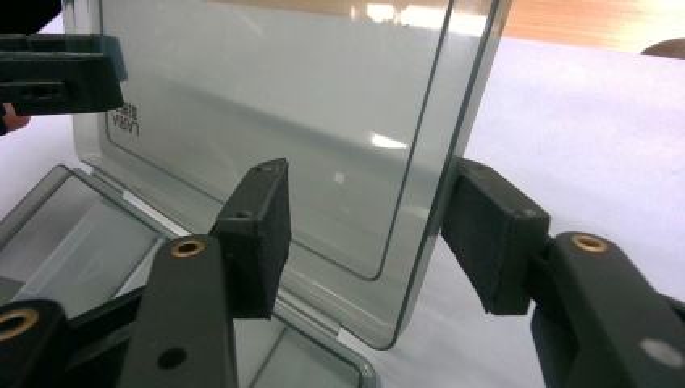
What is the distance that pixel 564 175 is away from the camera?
154mm

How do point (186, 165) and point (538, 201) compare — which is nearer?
point (538, 201)

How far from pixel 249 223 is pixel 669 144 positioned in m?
0.177

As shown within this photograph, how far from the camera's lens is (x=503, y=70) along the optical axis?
0.191 m

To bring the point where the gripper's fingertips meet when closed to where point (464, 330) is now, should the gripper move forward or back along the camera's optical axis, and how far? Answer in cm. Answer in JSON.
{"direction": "forward", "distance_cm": 2.4}

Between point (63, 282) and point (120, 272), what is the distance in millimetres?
26

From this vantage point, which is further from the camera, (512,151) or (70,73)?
(512,151)

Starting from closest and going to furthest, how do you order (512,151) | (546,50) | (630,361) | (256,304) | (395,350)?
(630,361) < (256,304) < (395,350) < (512,151) < (546,50)

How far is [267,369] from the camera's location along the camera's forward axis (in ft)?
0.485

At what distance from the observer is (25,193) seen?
0.253 m

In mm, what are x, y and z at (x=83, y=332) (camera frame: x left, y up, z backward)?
(47, -25, -63)

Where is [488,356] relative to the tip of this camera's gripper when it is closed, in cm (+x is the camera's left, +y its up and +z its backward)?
(-4.6, -5.4, -1.7)

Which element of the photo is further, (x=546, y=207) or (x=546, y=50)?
(x=546, y=50)

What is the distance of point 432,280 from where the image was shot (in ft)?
0.489

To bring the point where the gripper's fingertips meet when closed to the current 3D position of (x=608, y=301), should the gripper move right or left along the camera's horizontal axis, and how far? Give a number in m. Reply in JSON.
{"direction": "right", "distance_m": 0.032}

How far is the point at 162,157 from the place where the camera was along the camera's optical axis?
0.185 m

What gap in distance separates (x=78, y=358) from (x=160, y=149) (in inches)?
5.59

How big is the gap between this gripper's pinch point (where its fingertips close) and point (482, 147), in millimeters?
89

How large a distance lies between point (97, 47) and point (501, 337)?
0.220 metres

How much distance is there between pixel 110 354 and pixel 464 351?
0.117 meters

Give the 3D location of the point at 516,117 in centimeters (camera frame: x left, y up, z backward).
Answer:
(-8.7, 3.8, -17.5)

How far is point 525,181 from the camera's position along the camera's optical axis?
157 millimetres

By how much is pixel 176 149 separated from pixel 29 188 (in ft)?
0.527

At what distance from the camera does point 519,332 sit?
0.131 metres

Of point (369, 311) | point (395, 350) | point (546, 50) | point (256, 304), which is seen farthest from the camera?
point (546, 50)

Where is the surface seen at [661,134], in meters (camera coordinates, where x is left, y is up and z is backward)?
(-0.139, 0.025, -0.151)

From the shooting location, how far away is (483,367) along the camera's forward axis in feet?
0.422
